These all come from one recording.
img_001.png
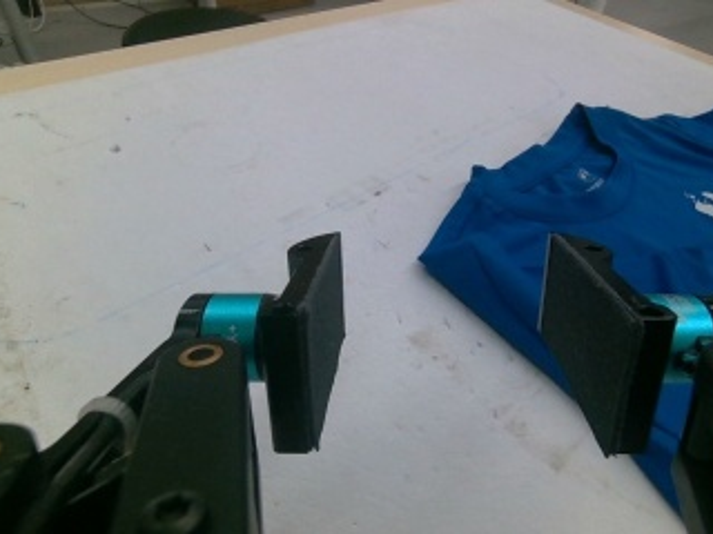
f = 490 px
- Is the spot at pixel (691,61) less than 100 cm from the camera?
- yes
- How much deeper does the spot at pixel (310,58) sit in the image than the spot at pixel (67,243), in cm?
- 15.8 cm
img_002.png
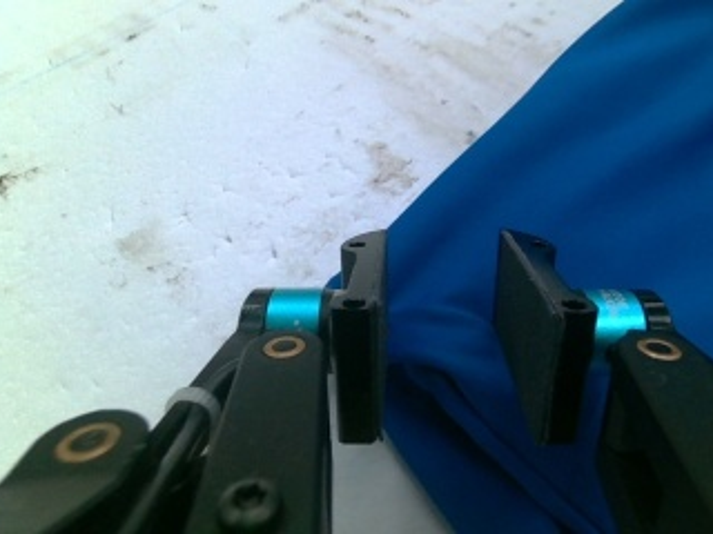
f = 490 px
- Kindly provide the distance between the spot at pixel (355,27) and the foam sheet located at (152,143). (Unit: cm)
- 9.1 cm
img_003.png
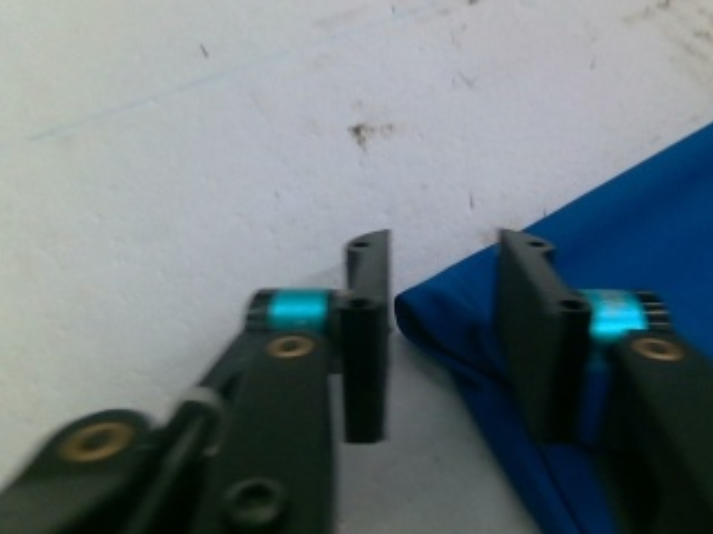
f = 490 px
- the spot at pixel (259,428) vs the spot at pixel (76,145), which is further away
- the spot at pixel (76,145)
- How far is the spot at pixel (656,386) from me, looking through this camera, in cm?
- 6.0 cm
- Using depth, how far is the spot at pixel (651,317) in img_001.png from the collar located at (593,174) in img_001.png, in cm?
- 25.2 cm
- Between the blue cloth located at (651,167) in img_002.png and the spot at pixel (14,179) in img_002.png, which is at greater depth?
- the spot at pixel (14,179) in img_002.png
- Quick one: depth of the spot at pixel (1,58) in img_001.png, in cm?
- 160.9 cm
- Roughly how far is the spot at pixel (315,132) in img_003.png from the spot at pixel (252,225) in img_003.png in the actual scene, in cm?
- 3.5 cm
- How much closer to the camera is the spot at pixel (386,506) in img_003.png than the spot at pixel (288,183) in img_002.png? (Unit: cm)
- 5.3 cm
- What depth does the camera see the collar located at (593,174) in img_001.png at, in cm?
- 29.2 cm
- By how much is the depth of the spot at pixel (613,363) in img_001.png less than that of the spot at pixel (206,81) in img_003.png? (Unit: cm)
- 7.4 cm
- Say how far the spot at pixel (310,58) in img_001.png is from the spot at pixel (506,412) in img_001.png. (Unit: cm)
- 31.9 cm
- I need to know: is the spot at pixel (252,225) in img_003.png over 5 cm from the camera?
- yes
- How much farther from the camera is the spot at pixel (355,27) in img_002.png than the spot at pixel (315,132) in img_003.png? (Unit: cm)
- 5.0 cm
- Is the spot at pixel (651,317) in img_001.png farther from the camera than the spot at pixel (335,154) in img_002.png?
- no
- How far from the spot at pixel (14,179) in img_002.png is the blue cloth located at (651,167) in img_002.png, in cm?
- 19.3 cm
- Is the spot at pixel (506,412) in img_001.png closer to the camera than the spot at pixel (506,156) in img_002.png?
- no
